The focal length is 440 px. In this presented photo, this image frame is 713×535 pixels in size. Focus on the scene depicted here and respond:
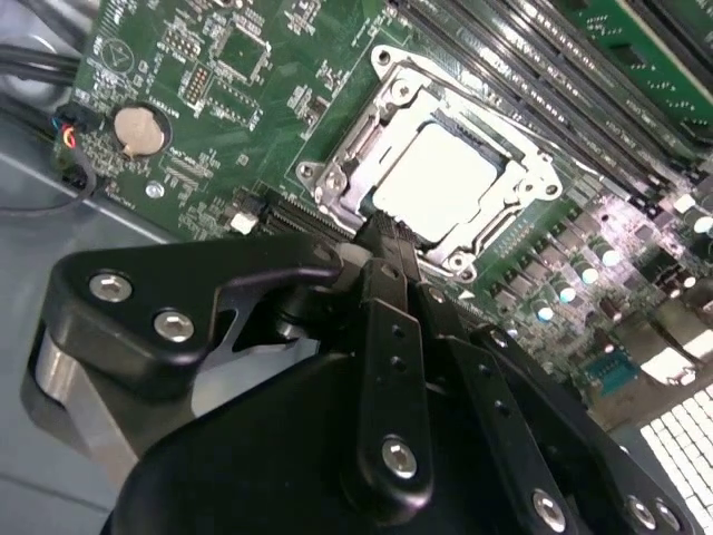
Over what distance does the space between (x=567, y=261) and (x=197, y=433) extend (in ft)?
0.67

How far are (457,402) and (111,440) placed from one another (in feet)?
0.20

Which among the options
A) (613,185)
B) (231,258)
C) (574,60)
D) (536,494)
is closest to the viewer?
(536,494)

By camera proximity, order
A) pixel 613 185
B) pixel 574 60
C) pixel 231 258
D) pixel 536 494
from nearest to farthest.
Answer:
pixel 536 494 → pixel 231 258 → pixel 574 60 → pixel 613 185

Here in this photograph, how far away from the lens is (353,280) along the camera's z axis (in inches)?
4.64

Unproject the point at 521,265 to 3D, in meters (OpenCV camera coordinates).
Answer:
(0.082, 0.000, 0.215)

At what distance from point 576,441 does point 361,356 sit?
0.159 ft

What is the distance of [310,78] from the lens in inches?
6.84

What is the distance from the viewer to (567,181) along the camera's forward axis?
19.5 cm

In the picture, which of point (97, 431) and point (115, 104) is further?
point (115, 104)

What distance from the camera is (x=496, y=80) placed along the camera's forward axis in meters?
0.17

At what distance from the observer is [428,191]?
0.622 ft

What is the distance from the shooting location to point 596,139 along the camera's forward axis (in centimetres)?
18.4

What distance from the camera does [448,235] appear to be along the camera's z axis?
20.3cm

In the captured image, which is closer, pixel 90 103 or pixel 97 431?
pixel 97 431

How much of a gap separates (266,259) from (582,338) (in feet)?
0.69

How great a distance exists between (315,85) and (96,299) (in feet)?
0.44

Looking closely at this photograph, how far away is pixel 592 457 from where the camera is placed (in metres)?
0.09

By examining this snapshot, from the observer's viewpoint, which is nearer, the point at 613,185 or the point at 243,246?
the point at 243,246

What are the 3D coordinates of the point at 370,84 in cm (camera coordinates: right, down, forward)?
(0.6, -7.2, 17.4)

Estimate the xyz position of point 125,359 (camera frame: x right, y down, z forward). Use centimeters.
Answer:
(-3.4, 1.4, 6.5)

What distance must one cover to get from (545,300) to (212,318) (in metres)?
0.20

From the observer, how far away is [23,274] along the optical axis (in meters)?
0.16
